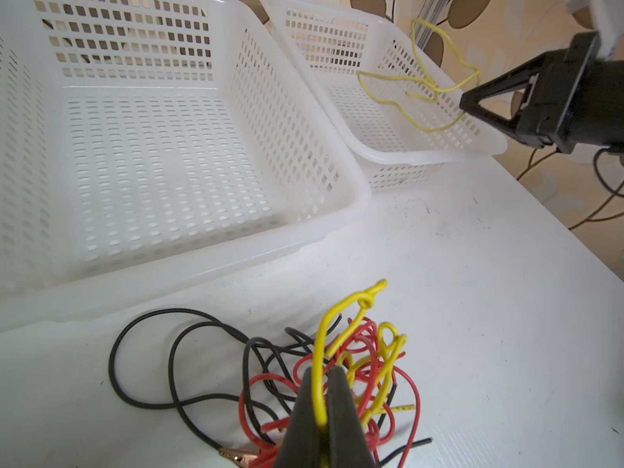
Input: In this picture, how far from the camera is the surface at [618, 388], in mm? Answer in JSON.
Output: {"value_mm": 303}
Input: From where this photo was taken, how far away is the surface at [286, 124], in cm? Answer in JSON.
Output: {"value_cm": 28.6}
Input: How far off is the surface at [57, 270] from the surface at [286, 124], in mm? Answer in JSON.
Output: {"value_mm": 228}
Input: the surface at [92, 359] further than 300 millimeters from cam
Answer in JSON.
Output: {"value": false}
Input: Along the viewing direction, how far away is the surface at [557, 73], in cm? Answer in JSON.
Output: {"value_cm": 18.2}
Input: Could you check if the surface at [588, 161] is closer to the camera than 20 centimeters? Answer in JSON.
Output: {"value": false}
